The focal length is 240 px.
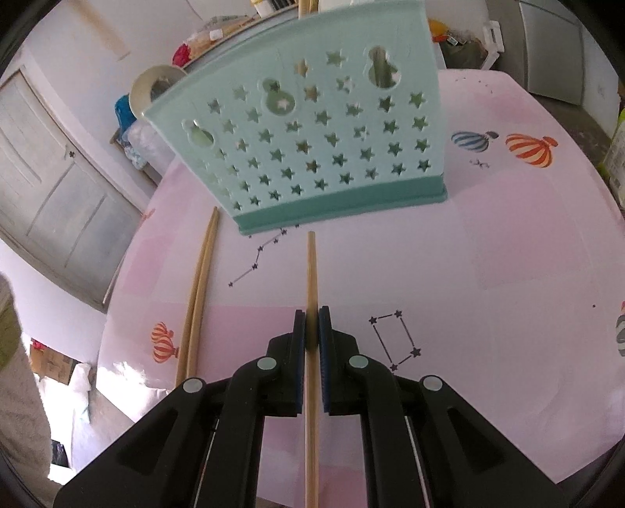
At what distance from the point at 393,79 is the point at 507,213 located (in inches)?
4.87

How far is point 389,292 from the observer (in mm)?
139

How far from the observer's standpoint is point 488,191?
0.477ft

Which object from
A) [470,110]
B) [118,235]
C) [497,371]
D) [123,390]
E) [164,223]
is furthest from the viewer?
[118,235]

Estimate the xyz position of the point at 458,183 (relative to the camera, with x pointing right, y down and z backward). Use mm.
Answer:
(120, -60, -160)

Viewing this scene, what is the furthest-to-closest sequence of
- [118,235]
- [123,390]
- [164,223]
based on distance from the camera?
1. [118,235]
2. [164,223]
3. [123,390]

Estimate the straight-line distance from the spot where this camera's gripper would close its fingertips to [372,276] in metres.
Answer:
0.050

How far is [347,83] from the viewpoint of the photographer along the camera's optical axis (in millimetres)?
100

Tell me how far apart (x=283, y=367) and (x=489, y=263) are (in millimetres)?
134

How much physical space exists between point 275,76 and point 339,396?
0.144 meters

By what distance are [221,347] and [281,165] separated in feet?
0.451

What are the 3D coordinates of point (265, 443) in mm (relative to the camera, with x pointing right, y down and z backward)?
(-27, 112, -112)

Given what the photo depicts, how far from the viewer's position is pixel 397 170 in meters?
0.148

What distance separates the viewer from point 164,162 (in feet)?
2.966

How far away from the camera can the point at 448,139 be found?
19.0 cm

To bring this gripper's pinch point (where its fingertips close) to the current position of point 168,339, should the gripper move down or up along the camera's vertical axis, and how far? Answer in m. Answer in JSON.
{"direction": "down", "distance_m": 0.039}

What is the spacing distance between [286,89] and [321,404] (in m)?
0.167

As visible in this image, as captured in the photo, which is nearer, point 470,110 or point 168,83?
point 168,83

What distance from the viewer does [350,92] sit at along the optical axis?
0.104 m

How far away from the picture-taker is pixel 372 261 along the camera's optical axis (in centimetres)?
15.5

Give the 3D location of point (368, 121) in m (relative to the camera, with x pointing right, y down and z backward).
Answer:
(0.034, -0.078, -0.119)

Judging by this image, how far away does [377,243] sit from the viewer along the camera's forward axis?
16.1cm

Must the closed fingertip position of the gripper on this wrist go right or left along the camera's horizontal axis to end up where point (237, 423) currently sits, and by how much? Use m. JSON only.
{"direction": "left", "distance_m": 0.020}

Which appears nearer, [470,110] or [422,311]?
[422,311]

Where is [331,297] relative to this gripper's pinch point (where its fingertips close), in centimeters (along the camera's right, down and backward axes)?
(1.3, -1.1, -2.4)

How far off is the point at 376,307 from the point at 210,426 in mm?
110
